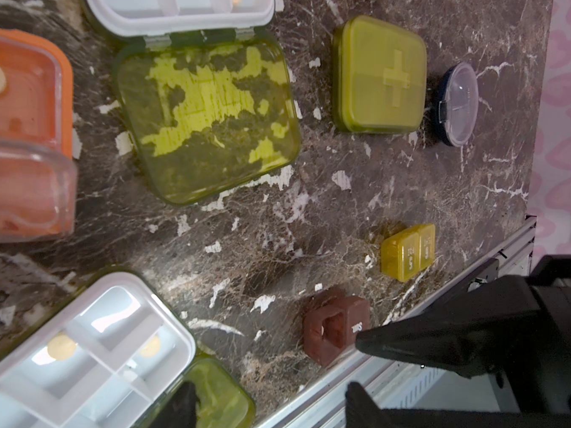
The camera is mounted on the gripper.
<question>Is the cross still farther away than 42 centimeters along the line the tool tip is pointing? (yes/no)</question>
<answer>No.</answer>
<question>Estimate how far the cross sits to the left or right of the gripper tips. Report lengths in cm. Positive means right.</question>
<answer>9.6</answer>
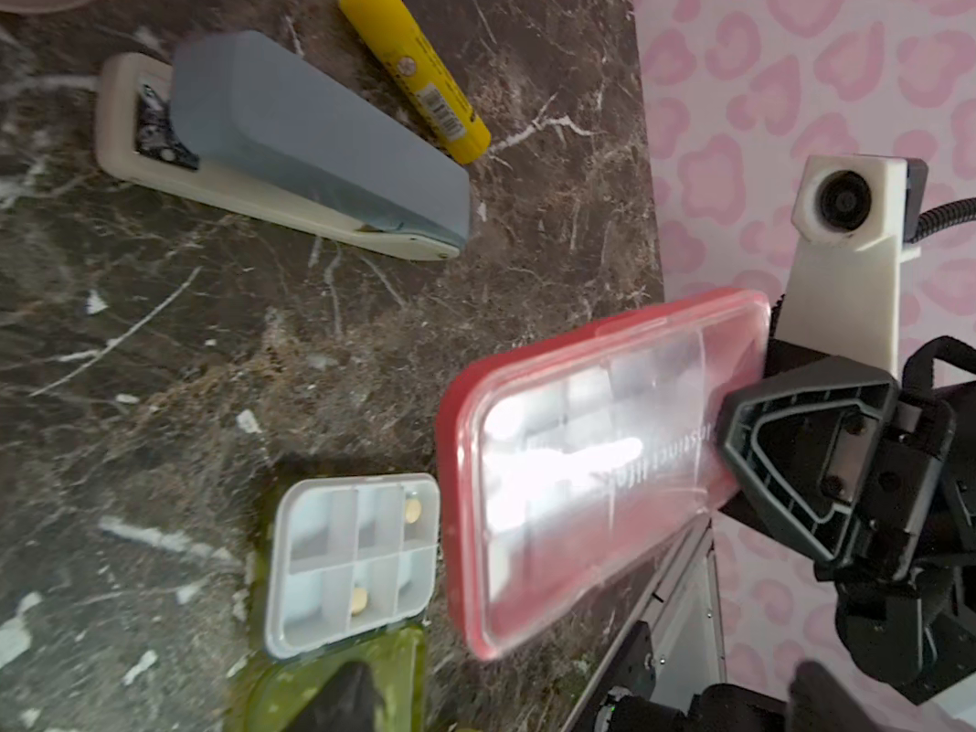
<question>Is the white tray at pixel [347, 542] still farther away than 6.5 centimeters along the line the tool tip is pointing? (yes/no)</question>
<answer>Yes.</answer>
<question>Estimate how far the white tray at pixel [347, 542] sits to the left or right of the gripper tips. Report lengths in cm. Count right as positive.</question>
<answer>-10.2</answer>
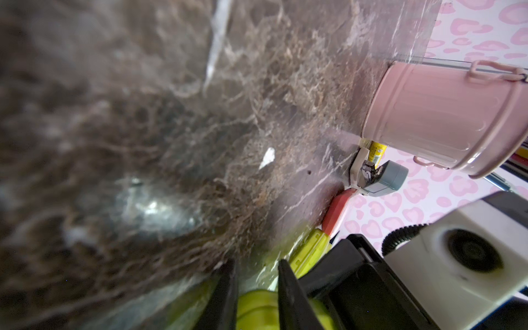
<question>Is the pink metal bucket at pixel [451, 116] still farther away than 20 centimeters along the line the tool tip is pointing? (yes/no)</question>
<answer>No.</answer>
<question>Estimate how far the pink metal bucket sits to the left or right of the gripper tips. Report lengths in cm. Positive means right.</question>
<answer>18.1</answer>
